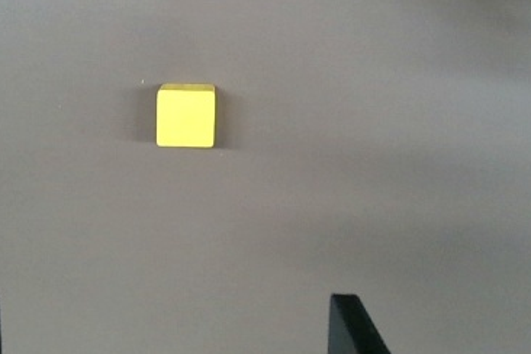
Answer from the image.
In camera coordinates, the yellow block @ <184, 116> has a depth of 48.6 cm.
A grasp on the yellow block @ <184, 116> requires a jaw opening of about 5.3 cm.
